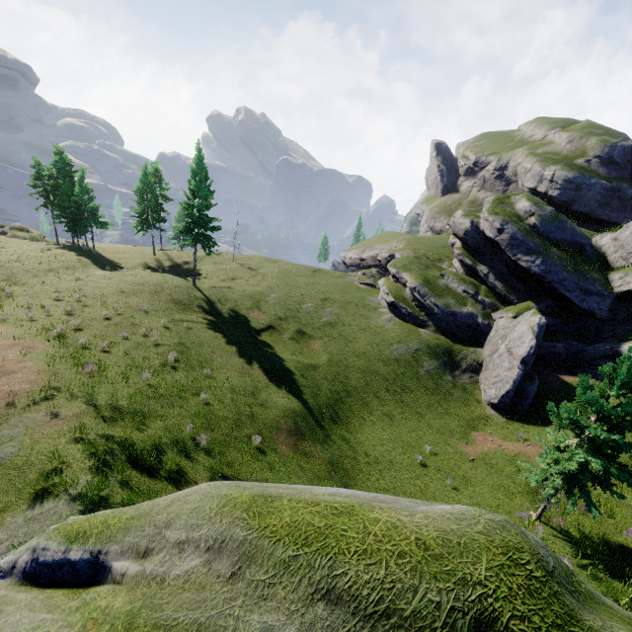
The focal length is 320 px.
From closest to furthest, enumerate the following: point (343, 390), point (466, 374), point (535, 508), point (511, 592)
point (511, 592)
point (535, 508)
point (343, 390)
point (466, 374)

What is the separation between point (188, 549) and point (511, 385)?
30031 millimetres

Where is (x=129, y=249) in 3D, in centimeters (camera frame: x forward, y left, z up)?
(5181, 3052, 1093)

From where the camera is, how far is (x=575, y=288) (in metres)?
29.4

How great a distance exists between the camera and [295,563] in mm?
2096

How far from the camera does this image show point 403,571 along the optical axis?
1875 millimetres

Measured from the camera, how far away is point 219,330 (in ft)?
101

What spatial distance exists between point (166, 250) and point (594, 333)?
6268cm

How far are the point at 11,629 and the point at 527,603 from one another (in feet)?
13.9

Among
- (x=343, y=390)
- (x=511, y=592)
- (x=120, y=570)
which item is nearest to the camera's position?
(x=511, y=592)

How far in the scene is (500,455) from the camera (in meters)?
23.0

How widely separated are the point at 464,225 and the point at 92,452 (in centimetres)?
3973

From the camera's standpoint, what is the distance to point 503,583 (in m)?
1.73

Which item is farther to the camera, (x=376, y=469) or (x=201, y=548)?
(x=376, y=469)

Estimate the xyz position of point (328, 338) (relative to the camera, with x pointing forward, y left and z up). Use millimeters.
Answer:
(34719, -1356, -2441)

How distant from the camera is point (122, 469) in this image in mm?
11969

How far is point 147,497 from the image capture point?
11570 millimetres

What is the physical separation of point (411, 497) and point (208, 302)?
1055 inches

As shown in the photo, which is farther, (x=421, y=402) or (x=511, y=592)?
(x=421, y=402)

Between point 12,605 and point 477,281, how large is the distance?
41116 millimetres

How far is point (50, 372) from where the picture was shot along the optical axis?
16391 mm

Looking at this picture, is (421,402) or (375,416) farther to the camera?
(421,402)

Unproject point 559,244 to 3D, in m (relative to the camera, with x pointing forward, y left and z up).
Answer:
(31.48, -24.25, 7.13)
